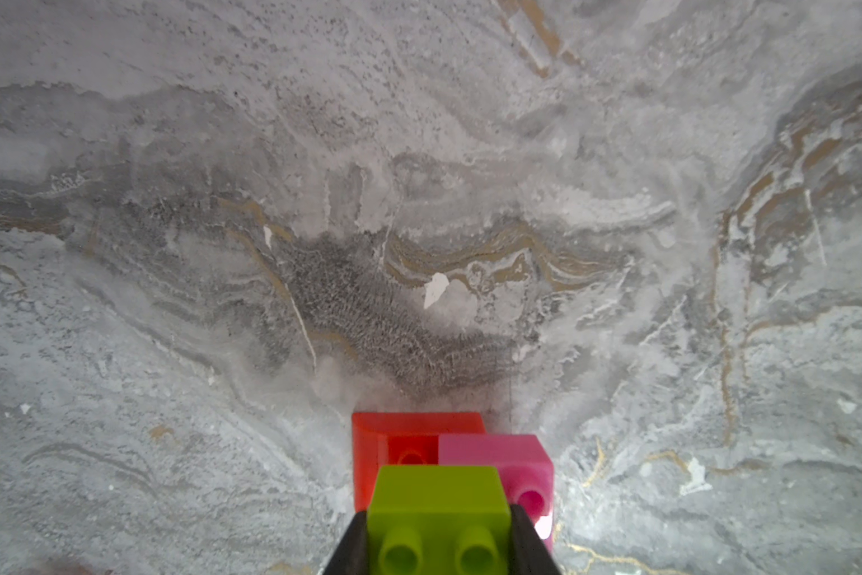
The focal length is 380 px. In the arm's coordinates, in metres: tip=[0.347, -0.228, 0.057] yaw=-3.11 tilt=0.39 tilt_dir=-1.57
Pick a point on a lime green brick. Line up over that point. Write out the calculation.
Lime green brick: at (437, 489)
Spot straight below the gripper: (438, 523)
Error right in the image ≈ 0.000 m
Error up in the image ≈ 0.016 m
Image right, in the arm's axes = (cos(yaw), sin(yaw)) = (cos(-3.11), sin(-3.11)) = (-1.000, -0.032)
Image up, in the arm's axes = (-sin(yaw), cos(yaw)) = (0.032, -1.000)
Move = error right × image right + error up × image up = 0.000 × (-1.000, -0.032) + 0.016 × (0.032, -1.000) = (0.001, -0.016) m
Target = tip + move = (0.347, -0.228) + (0.001, -0.016) = (0.348, -0.244) m
Length of the move = √(0.001² + (-0.016)²) = 0.016 m
Lined up before the move (within 0.02 m)? 0.016 < 0.02, so yes
